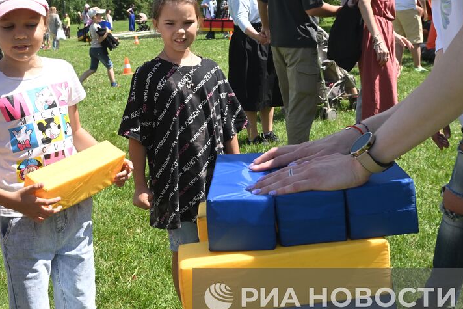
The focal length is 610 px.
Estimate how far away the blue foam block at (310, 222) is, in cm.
172.9
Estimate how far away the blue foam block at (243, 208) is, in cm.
173.1
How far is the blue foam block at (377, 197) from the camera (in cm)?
173.4
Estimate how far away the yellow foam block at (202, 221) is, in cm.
196.7
